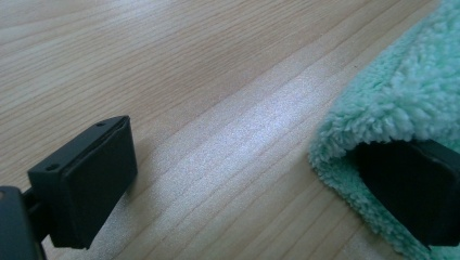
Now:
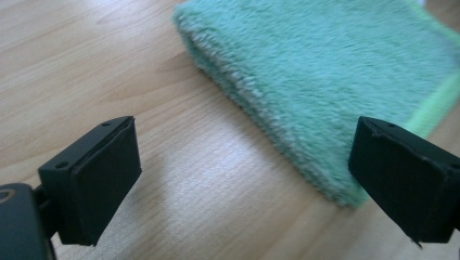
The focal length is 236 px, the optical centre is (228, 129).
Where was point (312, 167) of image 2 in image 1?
moved
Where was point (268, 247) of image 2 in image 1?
[226, 97]
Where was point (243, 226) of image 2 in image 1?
[206, 81]
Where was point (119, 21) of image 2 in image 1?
out of view
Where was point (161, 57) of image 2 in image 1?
out of view
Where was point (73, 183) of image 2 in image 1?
on the gripper
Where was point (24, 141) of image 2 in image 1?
[24, 11]
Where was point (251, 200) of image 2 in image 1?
[215, 64]
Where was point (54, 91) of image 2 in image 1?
out of view
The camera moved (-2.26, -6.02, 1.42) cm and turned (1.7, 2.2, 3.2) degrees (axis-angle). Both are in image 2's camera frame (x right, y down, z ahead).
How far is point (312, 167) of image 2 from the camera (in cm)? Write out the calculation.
Same point in image 1: it moved, so can't triangulate
Estimated depth ~ 9.8 cm
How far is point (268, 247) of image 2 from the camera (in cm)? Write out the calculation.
Same point in image 1: (226, 97)
Lens distortion: small
Corrected for the turn = (226, 97) rotated by (-1.7, -2.2, -3.2) degrees = (215, 104)
Parallax in y = 104 - 247 = -143 px
Pixels from centre = 104 - 129 = -25 px
Depth = (focal length * move down - pixels from centre * move ahead) / parallax = (236 * (-6.02) - (-25) * 1.42) / (-143) = (-1420.72 - (-35.5)) / (-143) = -1385.22 / (-143) = 9.7 cm
